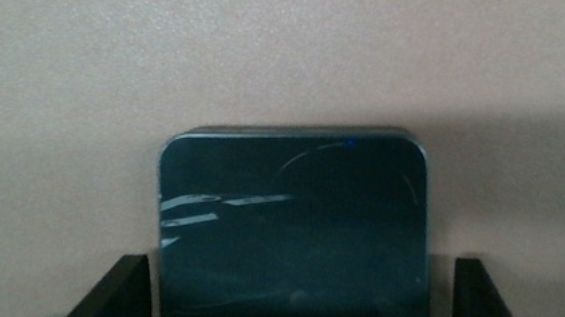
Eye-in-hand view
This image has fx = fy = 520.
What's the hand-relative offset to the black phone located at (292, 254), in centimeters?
0.3 centimeters left, 1.5 centimeters up and 2.1 centimeters back

